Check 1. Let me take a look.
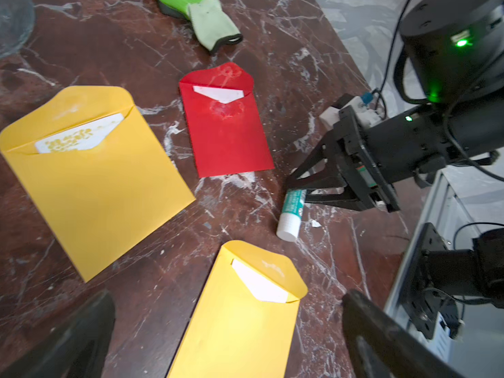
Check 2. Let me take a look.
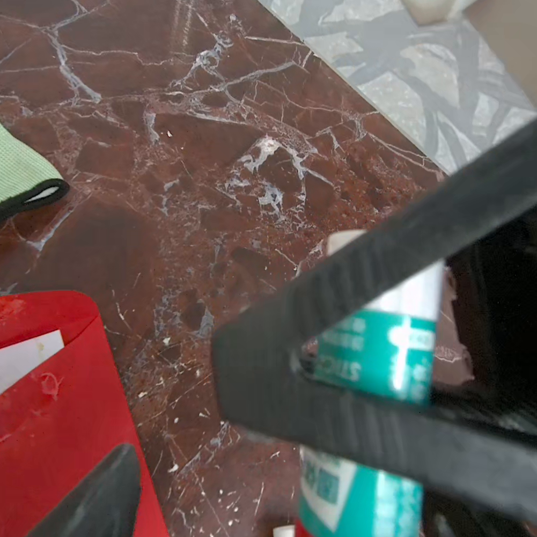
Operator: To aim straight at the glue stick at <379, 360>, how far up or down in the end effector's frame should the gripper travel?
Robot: 4.4 cm up
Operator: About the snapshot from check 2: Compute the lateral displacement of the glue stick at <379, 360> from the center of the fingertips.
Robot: 1.8 cm right
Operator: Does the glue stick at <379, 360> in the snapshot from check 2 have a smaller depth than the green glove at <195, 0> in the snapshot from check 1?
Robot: Yes
